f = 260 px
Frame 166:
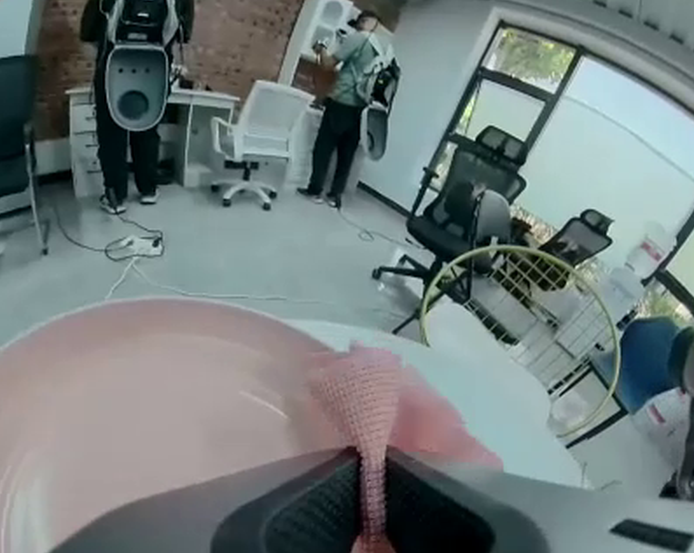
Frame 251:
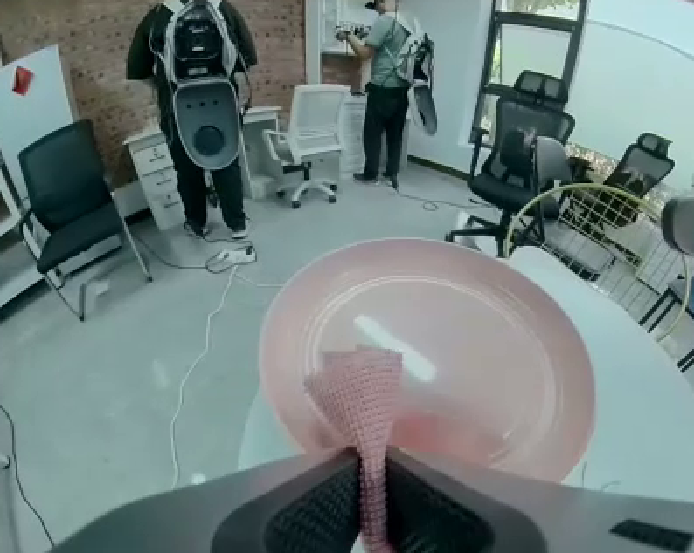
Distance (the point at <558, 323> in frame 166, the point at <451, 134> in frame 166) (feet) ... 7.2
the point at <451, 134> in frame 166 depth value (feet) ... 8.5
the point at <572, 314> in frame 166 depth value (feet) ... 6.2
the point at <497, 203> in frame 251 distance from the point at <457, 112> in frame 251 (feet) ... 6.6
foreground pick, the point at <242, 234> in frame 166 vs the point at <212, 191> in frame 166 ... point at <242, 234> in frame 166
